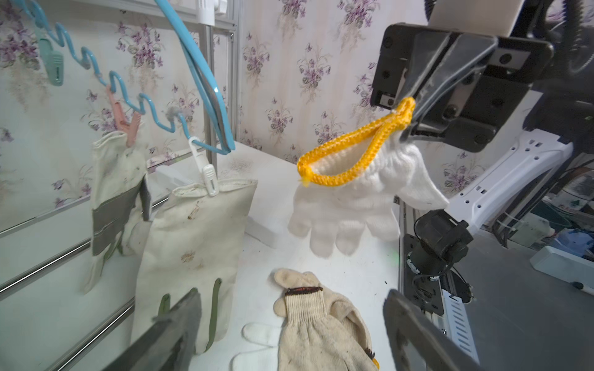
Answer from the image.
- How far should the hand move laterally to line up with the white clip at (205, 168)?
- left 4.1 inches
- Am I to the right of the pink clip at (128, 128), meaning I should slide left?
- yes
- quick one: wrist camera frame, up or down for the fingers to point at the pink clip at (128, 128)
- up
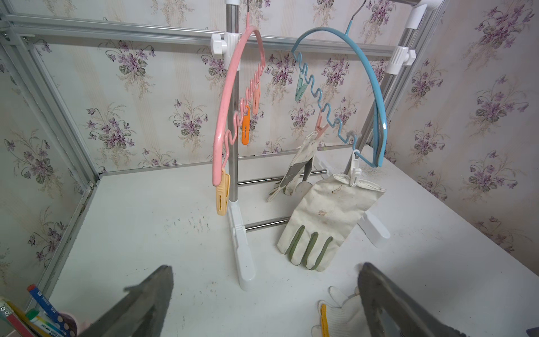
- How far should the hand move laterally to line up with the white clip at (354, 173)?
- right 6.9 inches
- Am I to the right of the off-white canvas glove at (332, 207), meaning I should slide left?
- no
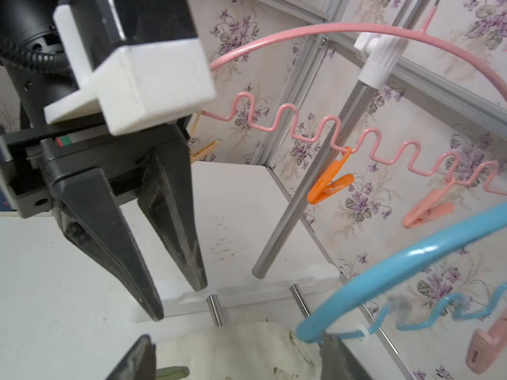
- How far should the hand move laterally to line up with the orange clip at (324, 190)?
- right 4.2 inches
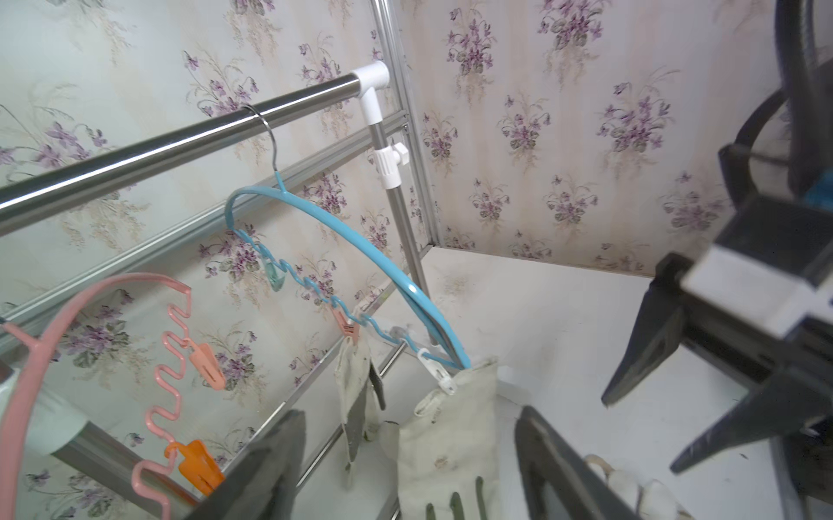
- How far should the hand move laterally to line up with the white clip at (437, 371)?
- right 1.1 inches
